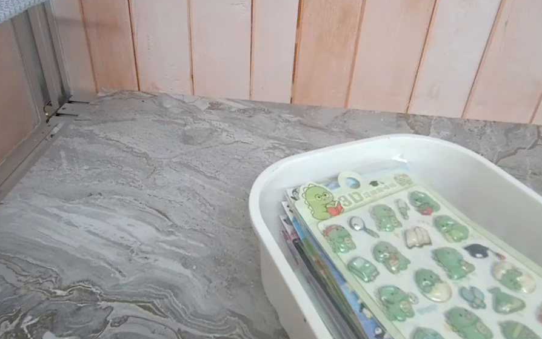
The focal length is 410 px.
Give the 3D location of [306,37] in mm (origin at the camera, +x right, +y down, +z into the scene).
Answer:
(37, -133, 443)

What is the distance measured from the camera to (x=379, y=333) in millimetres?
191

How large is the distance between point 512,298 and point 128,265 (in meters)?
0.22

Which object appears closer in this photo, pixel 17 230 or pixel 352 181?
pixel 352 181

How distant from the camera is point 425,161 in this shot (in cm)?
28.2

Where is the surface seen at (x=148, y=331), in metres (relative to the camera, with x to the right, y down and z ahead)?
(-0.071, 0.087, 0.232)

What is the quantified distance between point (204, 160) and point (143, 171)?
5.2cm

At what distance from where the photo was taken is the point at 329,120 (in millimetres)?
429

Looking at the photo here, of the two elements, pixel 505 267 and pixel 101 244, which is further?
pixel 101 244

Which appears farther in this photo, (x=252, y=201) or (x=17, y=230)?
(x=17, y=230)

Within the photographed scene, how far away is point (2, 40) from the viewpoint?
36.9 centimetres

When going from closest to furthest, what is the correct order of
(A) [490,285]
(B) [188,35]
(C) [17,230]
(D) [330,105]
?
1. (A) [490,285]
2. (C) [17,230]
3. (B) [188,35]
4. (D) [330,105]

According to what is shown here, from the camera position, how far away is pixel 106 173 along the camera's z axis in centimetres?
34.2

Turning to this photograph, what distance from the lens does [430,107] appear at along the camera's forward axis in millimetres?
476

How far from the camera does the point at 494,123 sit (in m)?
0.44

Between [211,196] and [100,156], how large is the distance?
0.12 m

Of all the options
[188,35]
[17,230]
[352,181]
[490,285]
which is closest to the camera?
[490,285]

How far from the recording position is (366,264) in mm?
219

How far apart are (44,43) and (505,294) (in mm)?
456

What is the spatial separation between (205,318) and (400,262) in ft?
0.38

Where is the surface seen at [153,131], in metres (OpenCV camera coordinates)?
(-0.117, -0.035, 0.397)

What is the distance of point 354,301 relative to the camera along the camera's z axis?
20.3cm

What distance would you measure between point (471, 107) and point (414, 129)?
0.10 metres
